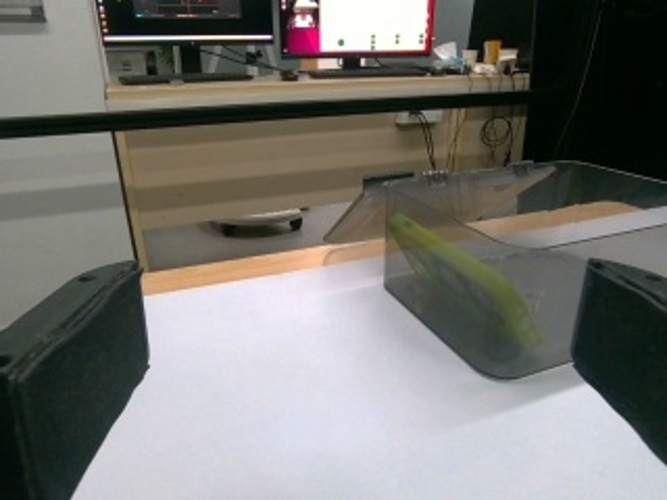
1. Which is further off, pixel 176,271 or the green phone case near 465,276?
pixel 176,271
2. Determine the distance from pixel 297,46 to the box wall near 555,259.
1.65m
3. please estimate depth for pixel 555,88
1.39m
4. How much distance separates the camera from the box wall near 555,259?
0.28m
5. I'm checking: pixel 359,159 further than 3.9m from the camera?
no
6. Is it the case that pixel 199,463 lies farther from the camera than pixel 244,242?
no
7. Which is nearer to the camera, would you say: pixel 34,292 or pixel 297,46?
pixel 34,292
